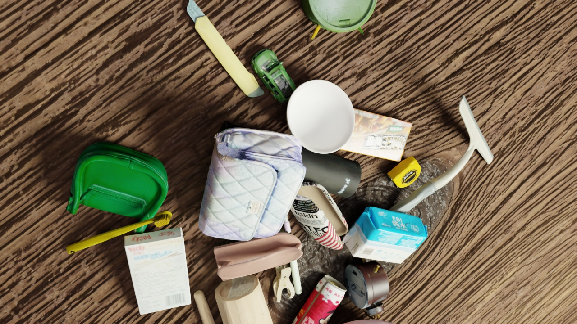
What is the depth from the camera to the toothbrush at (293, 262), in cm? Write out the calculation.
Edges: (286, 217), (298, 294)
Physical span across the view ~ 14.3 cm
Apparent span = sqrt((298 - 286)**2 + (294 - 217)**2) = 78 px
Focal length ~ 410 px
Depth = focal length * physical span / apparent span = 410 * 14.3 / 78 = 75.2 cm
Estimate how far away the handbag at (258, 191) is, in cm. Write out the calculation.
Edges: (248, 128), (248, 240)
Physical span across the view ~ 16.9 cm
Apparent span = 240 - 128 = 112 px
Depth = focal length * physical span / apparent span = 410 * 16.9 / 112 = 61.9 cm
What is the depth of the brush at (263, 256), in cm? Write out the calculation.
Edges: (217, 264), (301, 246)
Physical span across the view ~ 14.6 cm
Apparent span = sqrt((301 - 217)**2 + (264 - 246)**2) = 86 px
Depth = focal length * physical span / apparent span = 410 * 14.6 / 86 = 69.6 cm
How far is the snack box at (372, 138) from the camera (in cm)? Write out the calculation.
Edges: (353, 130), (406, 143)
Physical span across the view ~ 9.7 cm
Apparent span = sqrt((406 - 353)**2 + (143 - 130)**2) = 55 px
Depth = focal length * physical span / apparent span = 410 * 9.7 / 55 = 72.3 cm
